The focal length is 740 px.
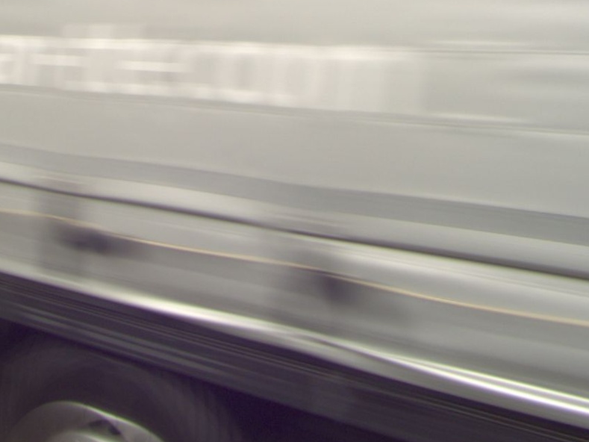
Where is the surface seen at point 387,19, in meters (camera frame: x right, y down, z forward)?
(0.20, -0.42, 1.60)

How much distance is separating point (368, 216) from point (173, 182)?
45 centimetres

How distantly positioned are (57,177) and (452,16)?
105cm

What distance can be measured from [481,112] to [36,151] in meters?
1.13

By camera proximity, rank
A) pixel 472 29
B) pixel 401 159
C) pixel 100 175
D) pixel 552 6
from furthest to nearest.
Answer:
pixel 100 175
pixel 401 159
pixel 472 29
pixel 552 6

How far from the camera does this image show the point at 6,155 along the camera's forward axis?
1.90m

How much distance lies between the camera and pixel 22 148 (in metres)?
1.92

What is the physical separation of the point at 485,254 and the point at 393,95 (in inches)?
15.3

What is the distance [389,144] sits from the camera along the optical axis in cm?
162

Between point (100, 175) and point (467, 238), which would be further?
point (100, 175)

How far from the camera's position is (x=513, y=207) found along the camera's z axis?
1.47m

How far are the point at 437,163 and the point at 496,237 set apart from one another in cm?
19

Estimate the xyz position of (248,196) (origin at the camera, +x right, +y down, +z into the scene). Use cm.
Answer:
(-10, -5, 162)

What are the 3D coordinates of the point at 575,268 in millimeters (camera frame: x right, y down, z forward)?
(504, 78, 1449)

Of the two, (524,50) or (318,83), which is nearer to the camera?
(524,50)

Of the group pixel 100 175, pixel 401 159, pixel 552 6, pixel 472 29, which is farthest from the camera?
pixel 100 175

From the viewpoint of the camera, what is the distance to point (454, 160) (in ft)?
5.04

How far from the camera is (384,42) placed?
5.25ft

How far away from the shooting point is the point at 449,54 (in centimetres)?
155

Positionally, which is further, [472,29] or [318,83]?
[318,83]

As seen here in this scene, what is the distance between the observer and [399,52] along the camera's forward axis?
5.23 feet

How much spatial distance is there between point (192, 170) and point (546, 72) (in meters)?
0.77

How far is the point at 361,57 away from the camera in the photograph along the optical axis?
5.27ft
